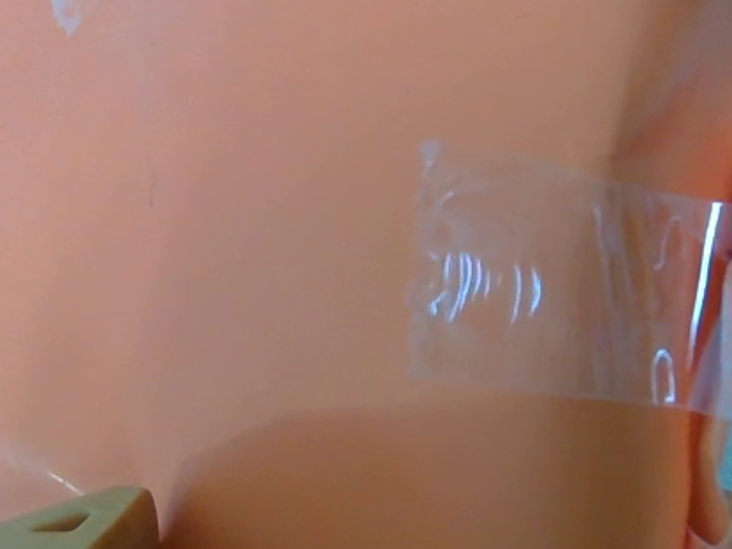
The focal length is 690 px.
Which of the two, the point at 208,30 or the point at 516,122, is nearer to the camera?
the point at 516,122

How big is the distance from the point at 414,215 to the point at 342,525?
3.7cm

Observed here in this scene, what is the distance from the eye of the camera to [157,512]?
0.094m

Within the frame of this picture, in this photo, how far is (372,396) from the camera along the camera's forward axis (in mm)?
79

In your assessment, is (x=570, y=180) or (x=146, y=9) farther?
(x=146, y=9)

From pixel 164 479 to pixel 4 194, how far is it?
6.0 centimetres

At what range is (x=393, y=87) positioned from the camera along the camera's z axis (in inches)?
3.35

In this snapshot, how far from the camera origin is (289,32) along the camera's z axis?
0.094 m

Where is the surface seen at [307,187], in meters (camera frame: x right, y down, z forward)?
(-0.008, -0.011, 0.089)

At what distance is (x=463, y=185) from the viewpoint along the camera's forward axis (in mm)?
78

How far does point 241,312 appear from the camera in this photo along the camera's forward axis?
91 mm

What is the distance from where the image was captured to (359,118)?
87 mm

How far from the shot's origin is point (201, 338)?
94 millimetres

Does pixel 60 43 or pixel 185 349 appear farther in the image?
pixel 60 43

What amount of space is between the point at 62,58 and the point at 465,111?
0.075m

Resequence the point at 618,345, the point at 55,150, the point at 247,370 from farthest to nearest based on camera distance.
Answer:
1. the point at 55,150
2. the point at 247,370
3. the point at 618,345

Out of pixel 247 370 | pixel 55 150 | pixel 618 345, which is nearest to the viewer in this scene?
pixel 618 345

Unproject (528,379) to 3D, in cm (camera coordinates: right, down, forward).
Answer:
(1.7, 1.1, 7.0)

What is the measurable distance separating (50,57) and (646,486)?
112 millimetres

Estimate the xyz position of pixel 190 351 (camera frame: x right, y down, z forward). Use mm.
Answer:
(-24, 10, 94)

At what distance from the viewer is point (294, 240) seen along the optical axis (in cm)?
8.9

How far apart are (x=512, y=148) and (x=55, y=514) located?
6.9cm
